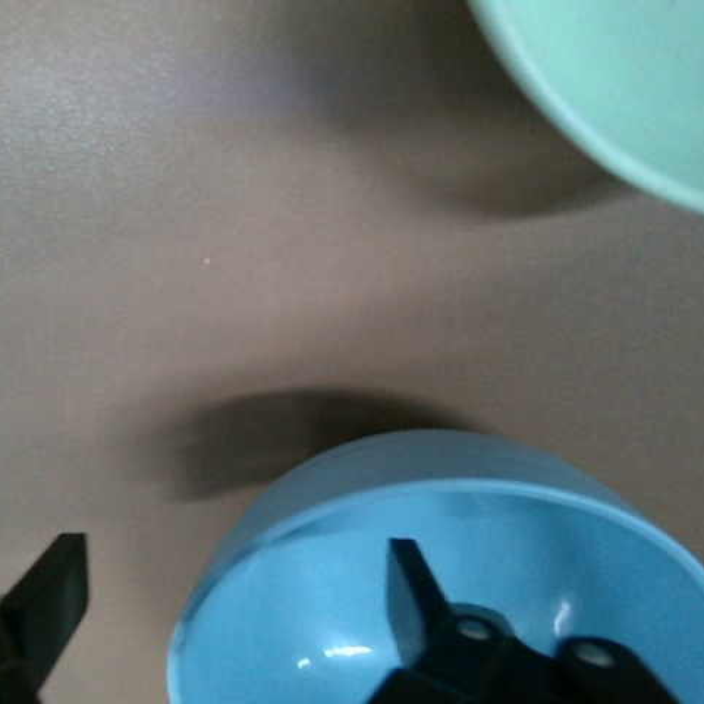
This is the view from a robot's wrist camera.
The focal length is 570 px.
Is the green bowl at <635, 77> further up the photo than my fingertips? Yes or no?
Yes.
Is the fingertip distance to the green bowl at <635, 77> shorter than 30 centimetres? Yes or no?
Yes.
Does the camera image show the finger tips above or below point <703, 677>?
Above.
